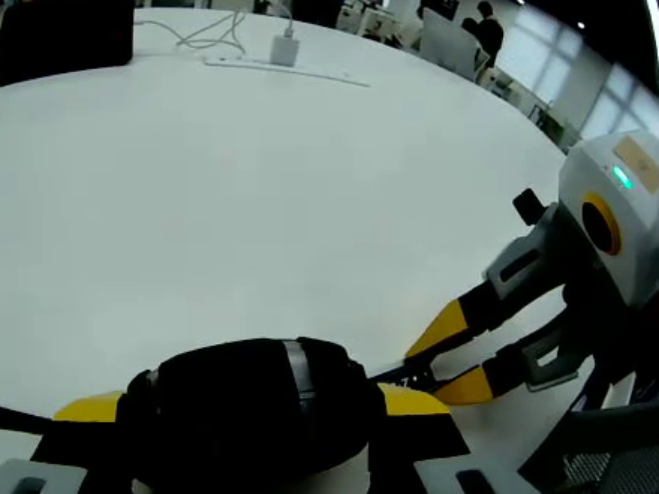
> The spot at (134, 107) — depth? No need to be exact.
26 cm
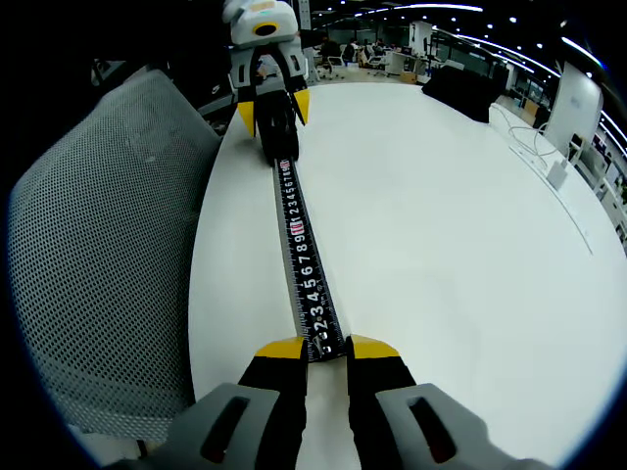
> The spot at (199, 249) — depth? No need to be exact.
18 cm
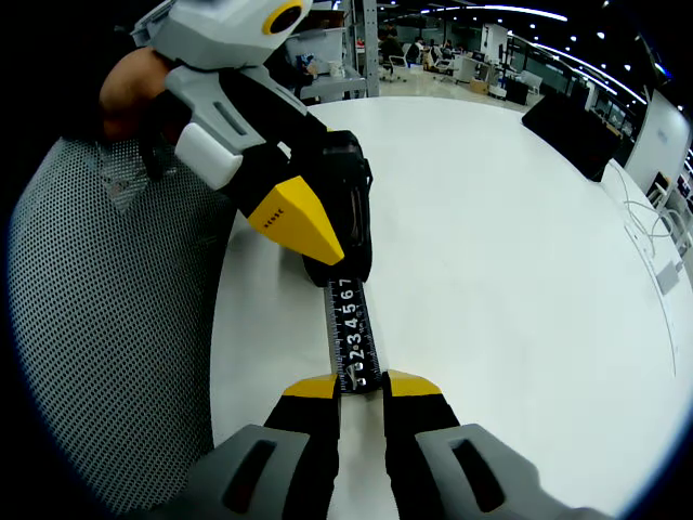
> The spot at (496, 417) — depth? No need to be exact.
10 cm
